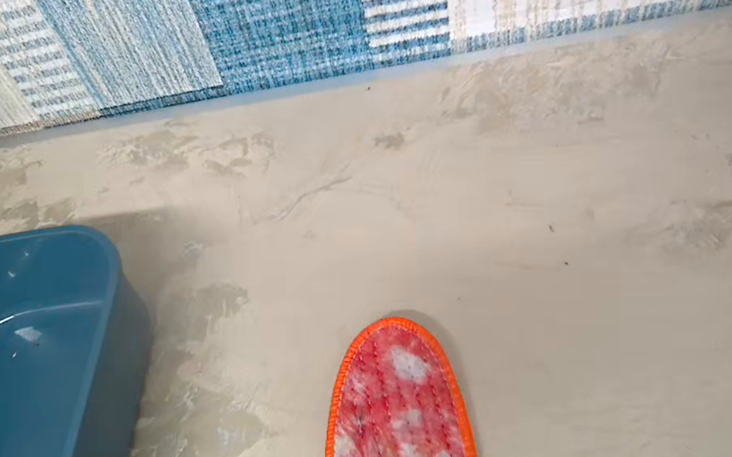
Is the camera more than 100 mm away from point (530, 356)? Yes
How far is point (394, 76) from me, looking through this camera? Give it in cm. 45.4 cm
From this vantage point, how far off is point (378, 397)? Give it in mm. 293 mm
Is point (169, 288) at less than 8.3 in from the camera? No
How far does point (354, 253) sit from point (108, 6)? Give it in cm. 30.1 cm
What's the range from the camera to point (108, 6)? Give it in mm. 451 mm
